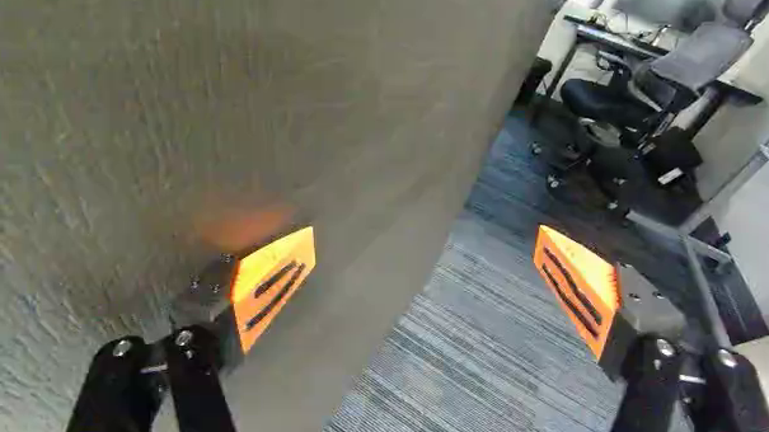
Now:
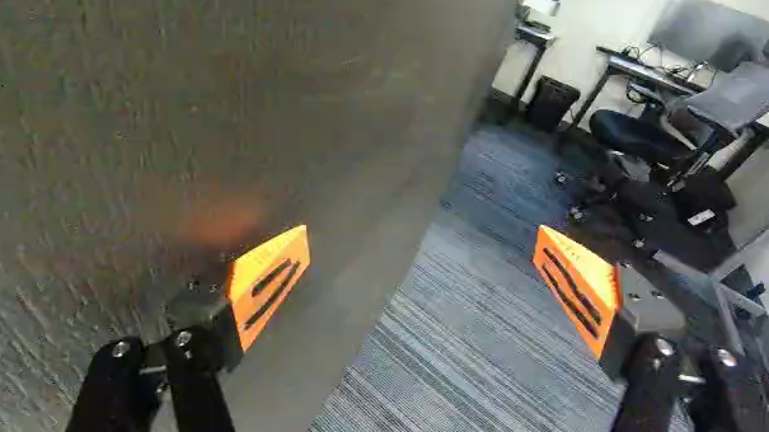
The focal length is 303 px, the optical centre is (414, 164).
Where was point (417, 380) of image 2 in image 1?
[407, 353]
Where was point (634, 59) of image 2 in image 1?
[602, 26]
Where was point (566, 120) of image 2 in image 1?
[539, 91]
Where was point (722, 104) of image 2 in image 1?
[685, 66]
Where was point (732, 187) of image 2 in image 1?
[698, 145]
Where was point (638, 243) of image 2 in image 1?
[612, 205]
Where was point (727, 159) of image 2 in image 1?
[692, 118]
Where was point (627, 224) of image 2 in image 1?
[600, 187]
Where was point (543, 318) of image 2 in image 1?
[525, 283]
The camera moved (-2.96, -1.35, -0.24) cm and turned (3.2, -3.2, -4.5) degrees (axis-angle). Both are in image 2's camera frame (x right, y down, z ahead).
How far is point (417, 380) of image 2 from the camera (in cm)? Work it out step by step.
In image 1: (407, 353)
Lens distortion: small
Corrected for the turn = (407, 353) rotated by (-3.2, 3.2, 4.5) degrees = (408, 377)
Disparity in x = 408 − 417 = -9 px, too small to triangulate
Estimated depth ≈ 92.9 cm
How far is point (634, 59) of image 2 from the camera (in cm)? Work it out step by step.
In image 1: (602, 26)
Lens distortion: small
Corrected for the turn = (602, 26) rotated by (-3.2, 3.2, 4.5) degrees = (632, 57)
Disparity in x = 632 − 634 = -2 px, too small to triangulate
Estimated depth ≈ 244.3 cm
